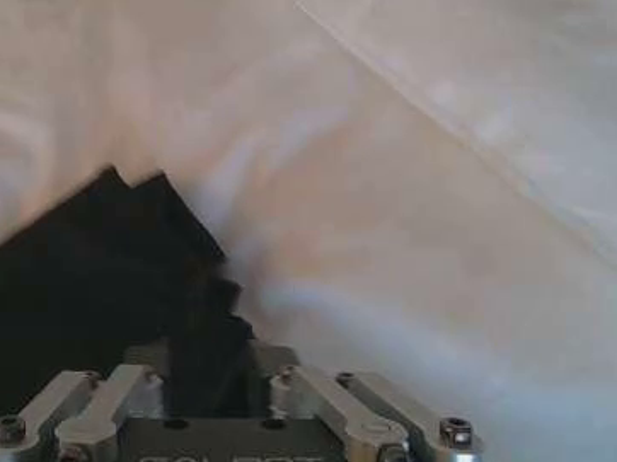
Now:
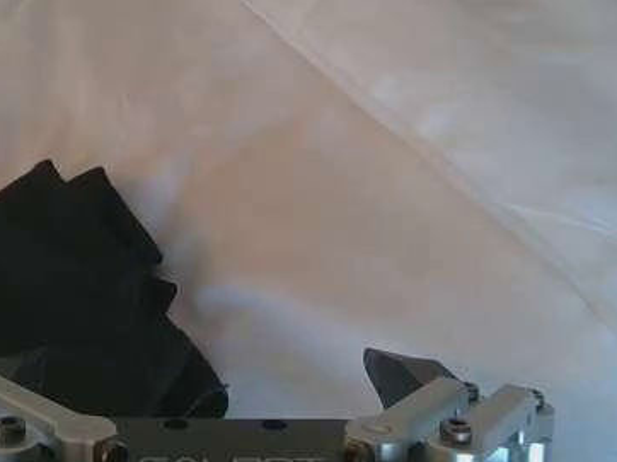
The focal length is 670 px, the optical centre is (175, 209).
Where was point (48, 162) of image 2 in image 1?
[111, 169]
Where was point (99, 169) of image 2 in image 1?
[161, 174]
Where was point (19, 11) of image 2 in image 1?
[73, 16]
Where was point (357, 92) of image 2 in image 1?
[414, 95]
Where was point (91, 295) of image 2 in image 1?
[159, 297]
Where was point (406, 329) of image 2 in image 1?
[469, 329]
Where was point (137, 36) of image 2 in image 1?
[190, 40]
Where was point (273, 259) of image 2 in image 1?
[335, 260]
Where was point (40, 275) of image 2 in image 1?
[108, 277]
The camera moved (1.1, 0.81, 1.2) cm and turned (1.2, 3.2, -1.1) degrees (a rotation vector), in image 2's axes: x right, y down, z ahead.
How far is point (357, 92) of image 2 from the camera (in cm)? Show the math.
Match in image 1: (414, 95)
Lens distortion: small
Without the rotation = (414, 95) rotated by (-1.2, -3.2, 1.1) degrees = (374, 115)
Disparity in y = 115 - 92 = 23 px
Pixels from centre = 115 - 209 = -94 px
Depth = (focal length × move down - pixels from centre × move ahead) / disparity = (670 × 0.81 - (-94) × 1.2) / 23 = (542.7 - (-112.8)) / 23 = 655.5 / 23 = 28.5 cm
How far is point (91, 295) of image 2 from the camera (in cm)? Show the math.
Match in image 1: (159, 297)
Lens distortion: small
Without the rotation = (159, 297) rotated by (-1.2, -3.2, 1.1) degrees = (120, 311)
Disparity in x = 120 - 91 = 29 px
Pixels from centre = 120 - 175 = -55 px
Depth = (focal length × move right - pixels from centre × move ahead) / disparity = (670 × 1.1 - (-55) × 1.2) / 29 = (737 - (-66)) / 29 = 803 / 29 = 27.7 cm
